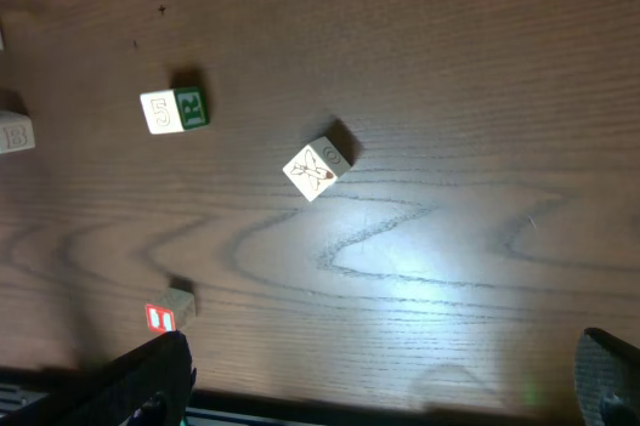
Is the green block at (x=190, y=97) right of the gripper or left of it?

Left, I think.

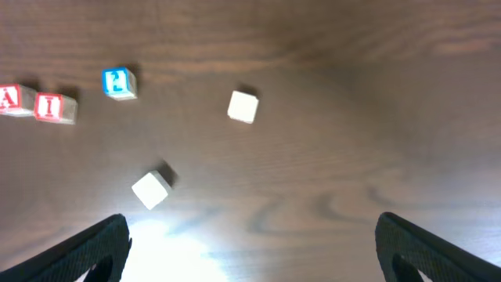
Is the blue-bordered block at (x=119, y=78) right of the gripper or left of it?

Left, I think.

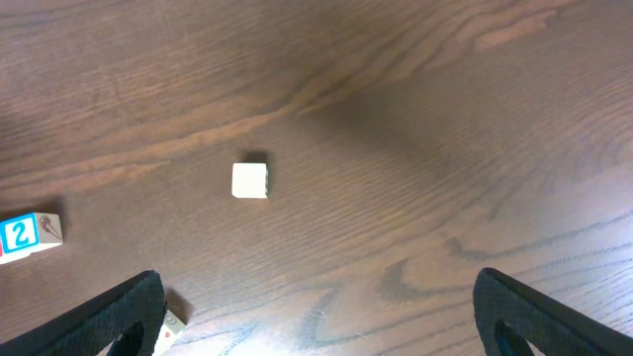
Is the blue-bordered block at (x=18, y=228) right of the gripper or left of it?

Left, I think.

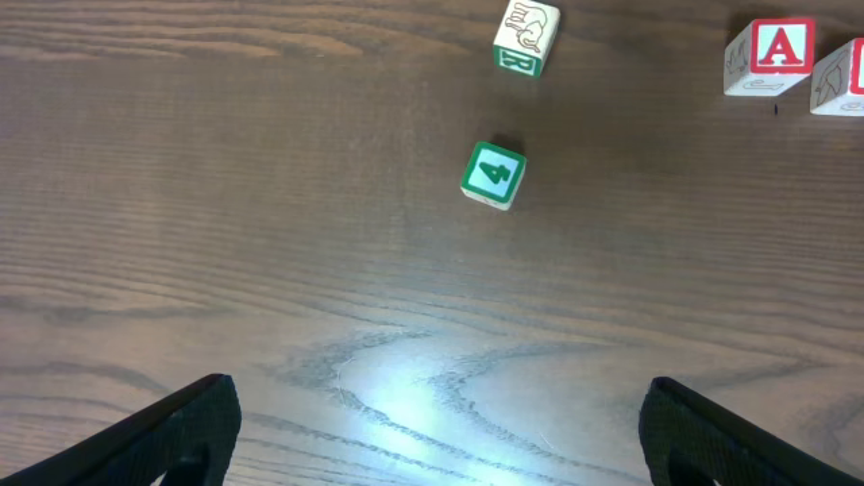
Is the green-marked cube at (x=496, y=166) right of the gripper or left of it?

Right, I think.

